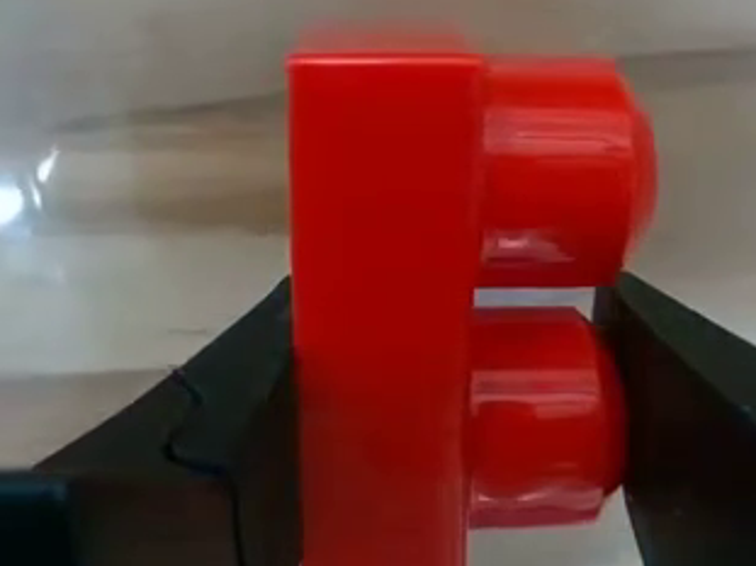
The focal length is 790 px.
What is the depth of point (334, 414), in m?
0.081
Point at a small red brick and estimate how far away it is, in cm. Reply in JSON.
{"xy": [429, 334], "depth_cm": 7.9}
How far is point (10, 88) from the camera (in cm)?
12.8
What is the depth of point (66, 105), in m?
0.128
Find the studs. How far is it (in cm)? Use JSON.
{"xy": [574, 404], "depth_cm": 8.6}
